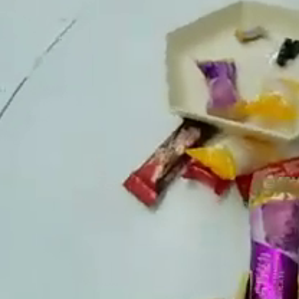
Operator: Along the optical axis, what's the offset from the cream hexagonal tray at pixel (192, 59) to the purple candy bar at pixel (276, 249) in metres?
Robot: -0.221 metres
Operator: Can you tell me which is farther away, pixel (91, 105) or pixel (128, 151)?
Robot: Pixel (91, 105)
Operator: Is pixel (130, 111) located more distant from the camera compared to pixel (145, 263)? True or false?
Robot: True
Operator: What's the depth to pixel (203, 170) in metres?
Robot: 0.251 metres
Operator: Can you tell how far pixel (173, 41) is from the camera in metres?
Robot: 0.339 metres
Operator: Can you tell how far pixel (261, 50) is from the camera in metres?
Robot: 0.328 metres
